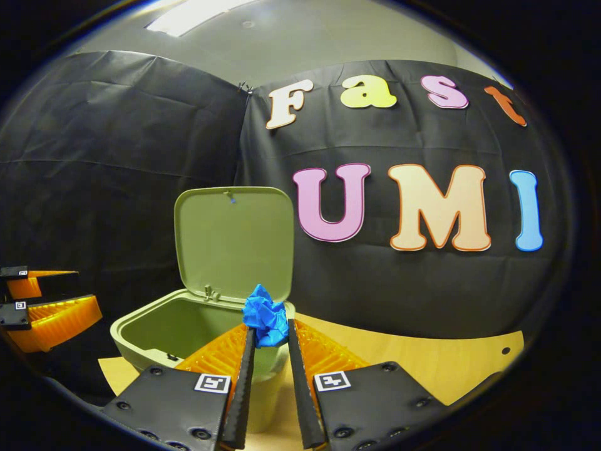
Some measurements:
Q1. distance camera the crumpled paper @ (266, 323)
Tell me briefly.
A1. Maybe 127 mm.

Q2. By what amount is the surface at (287, 102) deeper than the surface at (149, 141)? Tell me briefly.
A2. Around 196 mm deeper.

Q3. Which is the more distant of the lid @ (233, 241) and the surface at (139, 218)? Answer in a sentence.
A3. The surface at (139, 218) is further away.

Q4. how far apart the surface at (149, 141) and the lid @ (233, 241)
Tell me briefly.
A4. Approximately 824 mm.

Q5. Depth reading at the surface at (287, 228)? Answer in a sentence.
A5. The surface at (287, 228) sits about 285 mm away.

Q6. How far does the surface at (318, 151) lie from the point of view of this shot? Answer in a sentence.
A6. That's 751 mm.

